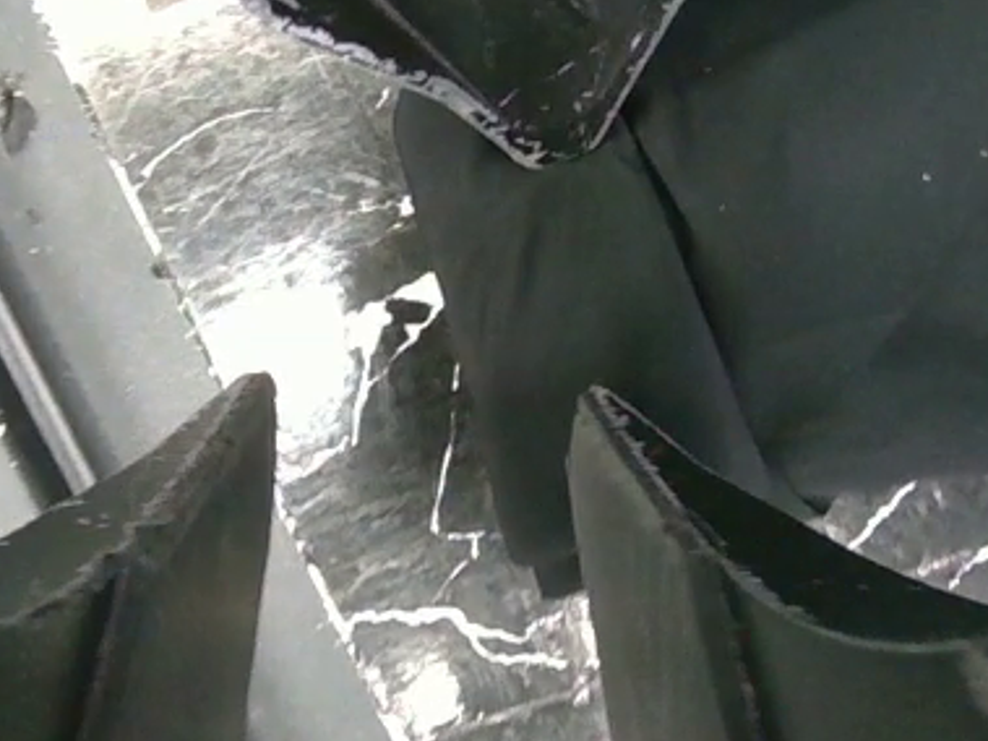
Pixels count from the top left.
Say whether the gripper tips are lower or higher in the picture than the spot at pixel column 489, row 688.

Higher.

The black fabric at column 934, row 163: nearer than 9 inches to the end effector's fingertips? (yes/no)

Yes.

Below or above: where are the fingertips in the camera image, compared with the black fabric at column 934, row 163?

Below.

